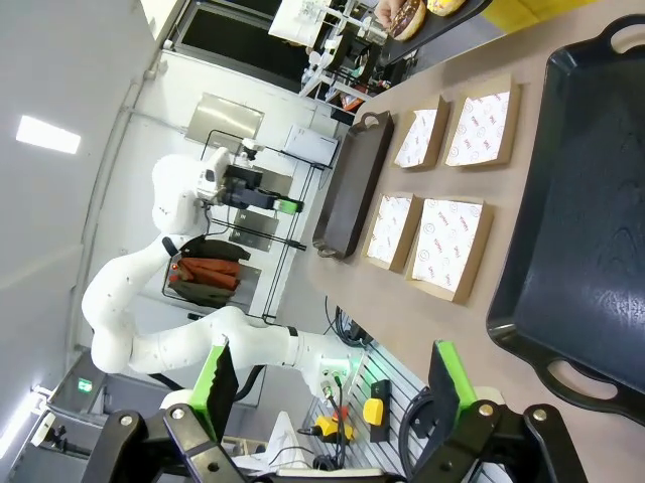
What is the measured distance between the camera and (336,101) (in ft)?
11.299

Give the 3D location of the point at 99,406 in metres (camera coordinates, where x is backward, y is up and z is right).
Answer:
(-3.384, -1.794, -2.586)

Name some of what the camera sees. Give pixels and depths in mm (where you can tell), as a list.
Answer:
- donuts (408, 15)
- large black tray (585, 231): 315 mm

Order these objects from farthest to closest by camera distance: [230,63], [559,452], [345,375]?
[230,63], [345,375], [559,452]

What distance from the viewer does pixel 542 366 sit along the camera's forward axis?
302 millimetres

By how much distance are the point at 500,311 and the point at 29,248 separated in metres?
3.043

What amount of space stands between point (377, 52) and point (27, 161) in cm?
286.1

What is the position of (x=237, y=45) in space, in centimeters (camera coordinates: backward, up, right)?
(-389.7, 250.5, -105.6)

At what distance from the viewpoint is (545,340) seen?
1.081ft

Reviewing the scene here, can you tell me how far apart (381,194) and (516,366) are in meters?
0.482

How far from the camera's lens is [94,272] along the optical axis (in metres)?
3.617

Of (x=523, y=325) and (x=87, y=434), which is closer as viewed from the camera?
(x=523, y=325)

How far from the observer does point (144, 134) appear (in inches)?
143.72

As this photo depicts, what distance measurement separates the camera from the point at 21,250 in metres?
2.045

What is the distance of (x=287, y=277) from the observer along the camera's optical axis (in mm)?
4418

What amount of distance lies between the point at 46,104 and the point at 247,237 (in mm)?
2706

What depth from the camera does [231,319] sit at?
92.3cm

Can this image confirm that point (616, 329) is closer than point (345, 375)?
Yes
